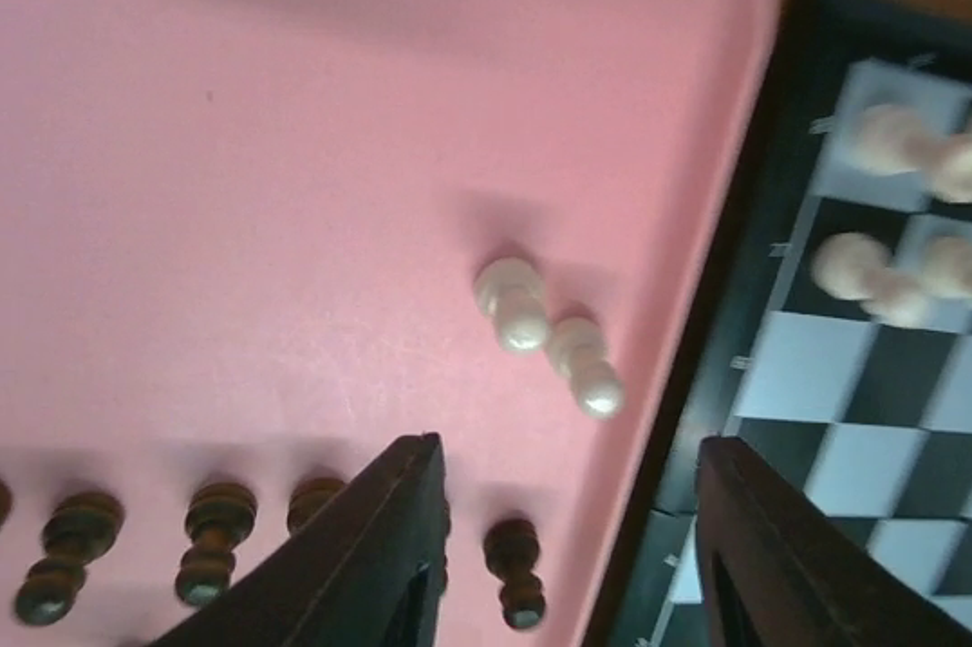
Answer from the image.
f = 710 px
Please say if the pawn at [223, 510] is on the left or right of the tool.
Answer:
Left
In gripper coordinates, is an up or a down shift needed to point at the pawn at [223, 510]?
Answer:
Down
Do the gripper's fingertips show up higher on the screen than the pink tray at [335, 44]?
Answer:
No
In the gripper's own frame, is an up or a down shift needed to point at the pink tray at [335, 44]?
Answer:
Up
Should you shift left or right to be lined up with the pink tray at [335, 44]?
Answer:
Left
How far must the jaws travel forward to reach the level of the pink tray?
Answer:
0.075 m
